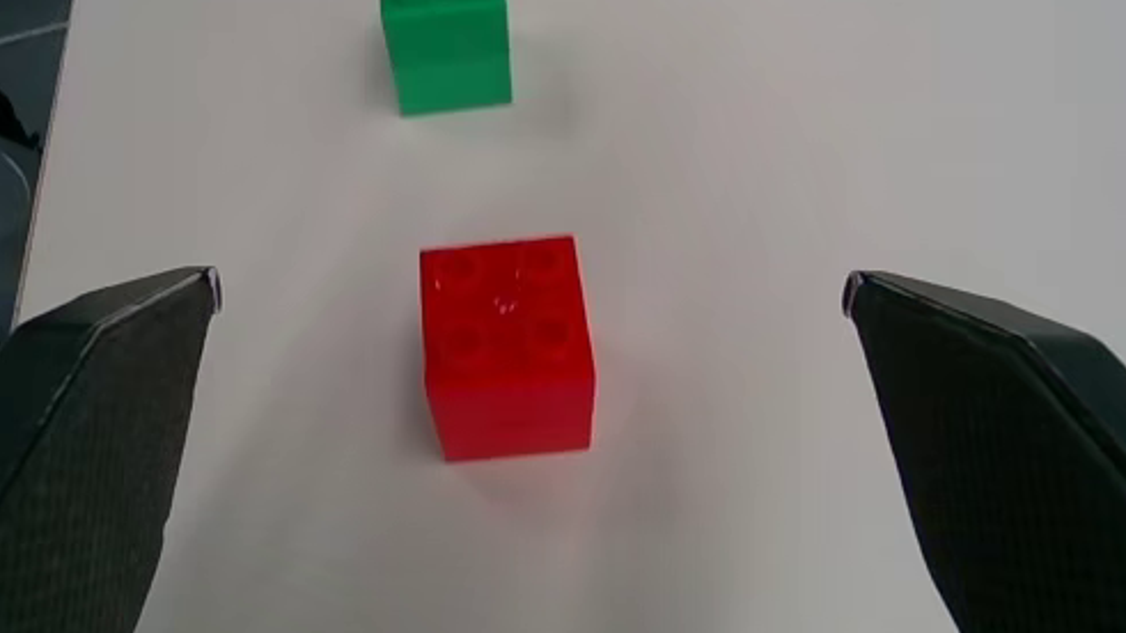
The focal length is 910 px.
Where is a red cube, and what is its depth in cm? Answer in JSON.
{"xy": [507, 345], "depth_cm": 15.2}
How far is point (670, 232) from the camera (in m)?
0.213
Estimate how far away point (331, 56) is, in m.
0.249
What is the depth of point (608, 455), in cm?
18.0
